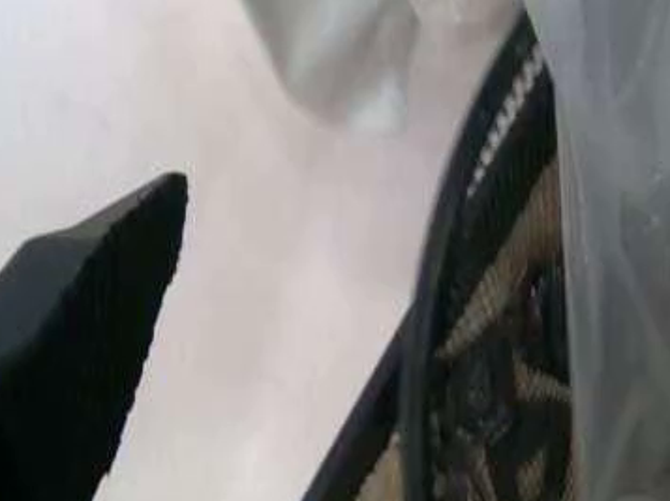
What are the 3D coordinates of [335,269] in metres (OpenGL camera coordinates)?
(0.001, -0.008, -0.377)

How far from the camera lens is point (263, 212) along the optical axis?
0.33m

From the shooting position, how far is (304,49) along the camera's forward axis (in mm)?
246

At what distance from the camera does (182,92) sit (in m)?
0.28

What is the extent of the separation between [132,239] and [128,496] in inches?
11.96

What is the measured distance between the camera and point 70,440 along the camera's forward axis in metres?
0.09

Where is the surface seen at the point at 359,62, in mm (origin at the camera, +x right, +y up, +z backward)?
(11, 61, -262)

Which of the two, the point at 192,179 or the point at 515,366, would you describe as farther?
the point at 515,366

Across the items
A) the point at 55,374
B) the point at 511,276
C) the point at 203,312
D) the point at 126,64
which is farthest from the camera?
the point at 511,276

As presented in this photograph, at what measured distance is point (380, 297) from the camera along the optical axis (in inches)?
16.18

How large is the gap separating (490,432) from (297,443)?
134 millimetres

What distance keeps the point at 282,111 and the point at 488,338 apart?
0.700 ft

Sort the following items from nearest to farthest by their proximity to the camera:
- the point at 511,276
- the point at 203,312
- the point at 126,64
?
the point at 126,64
the point at 203,312
the point at 511,276

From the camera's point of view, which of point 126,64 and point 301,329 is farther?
point 301,329

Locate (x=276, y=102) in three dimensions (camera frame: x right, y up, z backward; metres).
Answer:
(-0.028, 0.056, -0.304)

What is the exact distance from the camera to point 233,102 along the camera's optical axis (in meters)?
0.29

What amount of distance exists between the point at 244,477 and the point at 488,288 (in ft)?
0.65

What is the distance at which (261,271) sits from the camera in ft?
1.14

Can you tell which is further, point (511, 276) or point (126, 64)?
point (511, 276)

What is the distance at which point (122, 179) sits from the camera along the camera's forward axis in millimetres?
281

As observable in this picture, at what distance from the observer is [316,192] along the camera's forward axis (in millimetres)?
343

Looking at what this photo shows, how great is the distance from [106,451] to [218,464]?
318mm

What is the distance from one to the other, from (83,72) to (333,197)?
0.15 meters
